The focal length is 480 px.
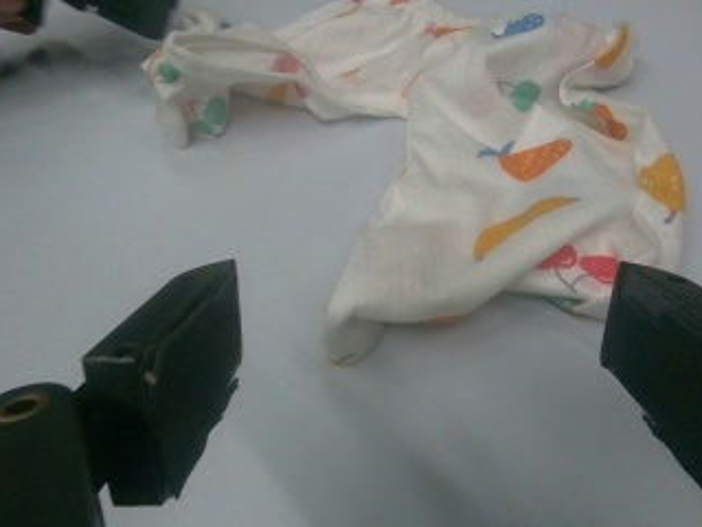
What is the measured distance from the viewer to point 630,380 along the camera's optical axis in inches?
3.30

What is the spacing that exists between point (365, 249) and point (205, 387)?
0.363 feet

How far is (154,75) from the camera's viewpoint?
249 mm

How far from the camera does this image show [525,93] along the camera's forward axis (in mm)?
230

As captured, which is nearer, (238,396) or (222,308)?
(222,308)

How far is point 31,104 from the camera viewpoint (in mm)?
333

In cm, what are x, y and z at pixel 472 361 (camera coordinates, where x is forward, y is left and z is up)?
(16.9, -4.4, -3.5)

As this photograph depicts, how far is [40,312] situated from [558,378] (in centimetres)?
21.8

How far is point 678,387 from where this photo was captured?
73 millimetres

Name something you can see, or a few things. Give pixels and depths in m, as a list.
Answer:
- cloth [503,187]: 0.206 m

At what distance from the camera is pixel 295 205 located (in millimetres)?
231

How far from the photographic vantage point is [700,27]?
0.264 m

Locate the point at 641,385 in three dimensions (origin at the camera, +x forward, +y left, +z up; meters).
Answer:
(0.081, -0.051, -0.021)

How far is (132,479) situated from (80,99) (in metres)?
0.330

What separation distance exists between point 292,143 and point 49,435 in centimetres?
21.8

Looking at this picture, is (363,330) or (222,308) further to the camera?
(363,330)

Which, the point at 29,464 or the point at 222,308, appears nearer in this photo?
the point at 29,464

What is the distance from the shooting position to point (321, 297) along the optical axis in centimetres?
19.7
